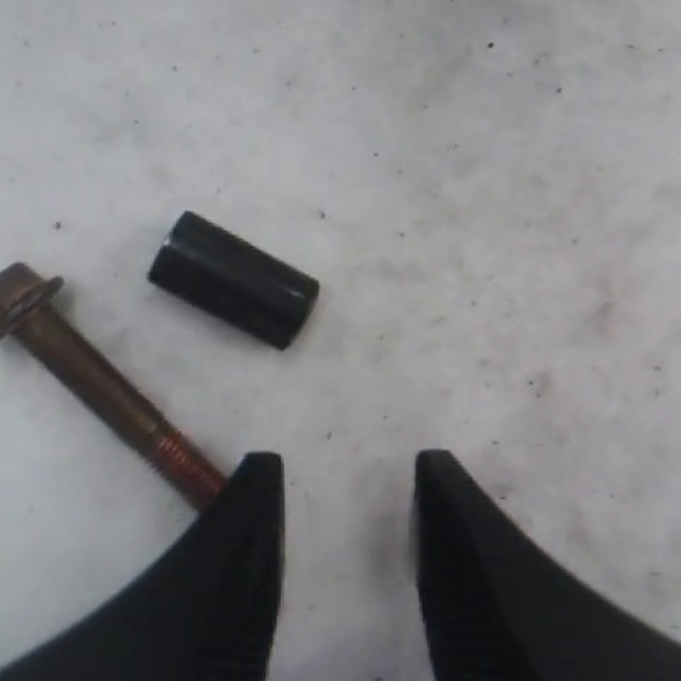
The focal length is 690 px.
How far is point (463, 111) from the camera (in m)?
0.166
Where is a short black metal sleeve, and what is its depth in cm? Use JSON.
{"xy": [234, 278], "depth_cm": 14.5}
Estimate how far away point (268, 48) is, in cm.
15.8
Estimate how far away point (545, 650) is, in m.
0.064
